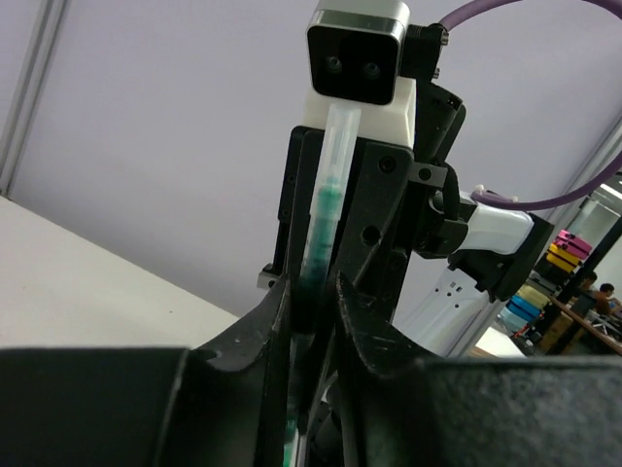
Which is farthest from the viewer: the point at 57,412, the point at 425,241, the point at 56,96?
the point at 56,96

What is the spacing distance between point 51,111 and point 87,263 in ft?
1.061

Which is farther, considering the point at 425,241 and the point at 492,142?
the point at 492,142

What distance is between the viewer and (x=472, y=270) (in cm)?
51.1

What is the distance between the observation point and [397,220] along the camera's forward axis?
0.604 feet

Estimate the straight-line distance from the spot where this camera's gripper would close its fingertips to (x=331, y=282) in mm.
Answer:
8

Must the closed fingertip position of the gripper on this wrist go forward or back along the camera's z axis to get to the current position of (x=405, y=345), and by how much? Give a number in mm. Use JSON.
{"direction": "back", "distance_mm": 67}

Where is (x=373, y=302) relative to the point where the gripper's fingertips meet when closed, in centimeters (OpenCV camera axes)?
(3.1, 1.6, 4.5)

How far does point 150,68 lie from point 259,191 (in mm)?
309

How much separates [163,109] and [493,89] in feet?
2.028

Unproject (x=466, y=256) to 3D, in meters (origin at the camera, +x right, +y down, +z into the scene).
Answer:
(0.203, 0.029, 0.514)

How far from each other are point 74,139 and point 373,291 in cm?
80.1

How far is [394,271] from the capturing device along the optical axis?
0.196 m

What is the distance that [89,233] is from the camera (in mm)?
812

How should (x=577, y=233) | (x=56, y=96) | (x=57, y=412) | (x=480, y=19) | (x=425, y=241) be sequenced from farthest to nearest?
1. (x=577, y=233)
2. (x=56, y=96)
3. (x=480, y=19)
4. (x=425, y=241)
5. (x=57, y=412)

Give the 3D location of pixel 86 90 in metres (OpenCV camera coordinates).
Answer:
(-0.450, -0.281, 0.736)

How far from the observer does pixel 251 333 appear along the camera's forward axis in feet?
0.298

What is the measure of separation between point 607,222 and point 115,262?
16.780 ft

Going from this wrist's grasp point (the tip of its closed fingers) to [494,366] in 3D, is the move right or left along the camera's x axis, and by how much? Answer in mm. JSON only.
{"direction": "right", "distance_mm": 18}

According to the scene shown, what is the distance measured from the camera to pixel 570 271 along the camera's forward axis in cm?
434.2

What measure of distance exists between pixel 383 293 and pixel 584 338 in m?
4.538

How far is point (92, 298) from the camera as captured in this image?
613 millimetres

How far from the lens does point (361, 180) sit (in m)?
0.172

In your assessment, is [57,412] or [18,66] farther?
[18,66]

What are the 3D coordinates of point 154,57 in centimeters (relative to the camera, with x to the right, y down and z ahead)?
(-30.7, -33.4, 71.3)

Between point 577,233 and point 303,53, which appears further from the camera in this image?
point 577,233

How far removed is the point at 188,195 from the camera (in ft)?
2.561
